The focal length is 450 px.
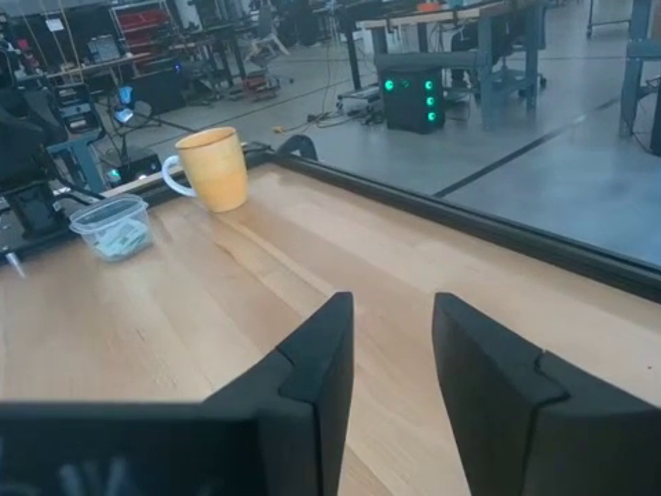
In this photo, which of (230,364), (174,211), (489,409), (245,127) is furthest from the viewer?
(245,127)

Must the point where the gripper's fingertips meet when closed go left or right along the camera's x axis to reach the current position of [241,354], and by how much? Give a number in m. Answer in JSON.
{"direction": "left", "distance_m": 0.088}

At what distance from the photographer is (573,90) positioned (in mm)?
3474

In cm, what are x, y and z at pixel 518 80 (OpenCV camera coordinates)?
(147.7, -131.4, 343.7)

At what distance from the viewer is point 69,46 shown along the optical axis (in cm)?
362.3

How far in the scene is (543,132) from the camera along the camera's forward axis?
3.090 meters

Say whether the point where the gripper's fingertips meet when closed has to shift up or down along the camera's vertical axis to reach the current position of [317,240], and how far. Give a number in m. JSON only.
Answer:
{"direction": "up", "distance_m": 0.027}

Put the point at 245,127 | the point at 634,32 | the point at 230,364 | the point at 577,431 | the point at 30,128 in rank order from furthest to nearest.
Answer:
the point at 245,127 > the point at 634,32 > the point at 30,128 > the point at 230,364 > the point at 577,431

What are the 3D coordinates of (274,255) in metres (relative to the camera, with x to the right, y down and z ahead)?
(-0.063, 0.009, 0.513)

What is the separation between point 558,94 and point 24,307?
3.936 metres

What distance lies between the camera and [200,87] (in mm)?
4287

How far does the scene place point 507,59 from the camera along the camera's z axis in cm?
340.9

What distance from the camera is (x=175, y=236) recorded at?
0.615 m

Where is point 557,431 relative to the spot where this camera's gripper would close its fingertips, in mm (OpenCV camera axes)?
(14, 5, -54)

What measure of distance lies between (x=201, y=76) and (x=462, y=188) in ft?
9.447

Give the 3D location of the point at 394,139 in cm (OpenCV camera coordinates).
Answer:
(50.6, -85.2, 350.7)

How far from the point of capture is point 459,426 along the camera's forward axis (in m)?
0.087

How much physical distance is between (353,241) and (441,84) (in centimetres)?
323.0

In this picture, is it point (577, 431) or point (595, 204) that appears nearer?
point (577, 431)

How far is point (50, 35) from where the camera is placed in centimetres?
349.8

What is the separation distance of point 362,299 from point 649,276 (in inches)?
8.99

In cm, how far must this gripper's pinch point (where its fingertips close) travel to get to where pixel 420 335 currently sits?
25.5

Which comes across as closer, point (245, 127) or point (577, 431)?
point (577, 431)

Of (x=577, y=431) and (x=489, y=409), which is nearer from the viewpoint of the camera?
(x=577, y=431)

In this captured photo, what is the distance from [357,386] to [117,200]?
1.416 feet

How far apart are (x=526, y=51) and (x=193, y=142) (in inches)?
135.36

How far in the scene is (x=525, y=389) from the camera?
0.205ft
